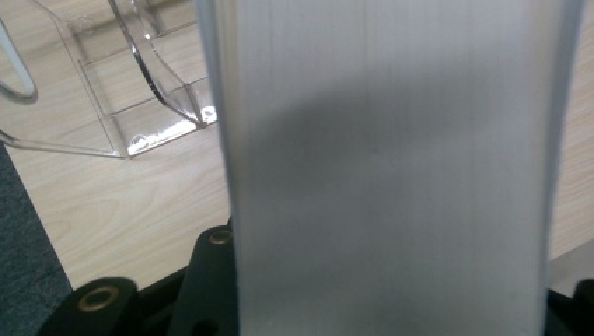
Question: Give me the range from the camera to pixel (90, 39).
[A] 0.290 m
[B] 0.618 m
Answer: [A] 0.290 m

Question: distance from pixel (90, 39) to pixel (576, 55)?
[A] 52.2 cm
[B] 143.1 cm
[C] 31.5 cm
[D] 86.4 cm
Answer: [A] 52.2 cm

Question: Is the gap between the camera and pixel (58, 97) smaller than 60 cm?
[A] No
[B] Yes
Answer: [B] Yes

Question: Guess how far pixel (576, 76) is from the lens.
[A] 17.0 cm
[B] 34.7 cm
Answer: [B] 34.7 cm

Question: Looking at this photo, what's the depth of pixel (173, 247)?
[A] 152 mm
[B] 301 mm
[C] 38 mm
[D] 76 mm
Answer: [B] 301 mm

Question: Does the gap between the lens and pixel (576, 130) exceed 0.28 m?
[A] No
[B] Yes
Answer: [B] Yes

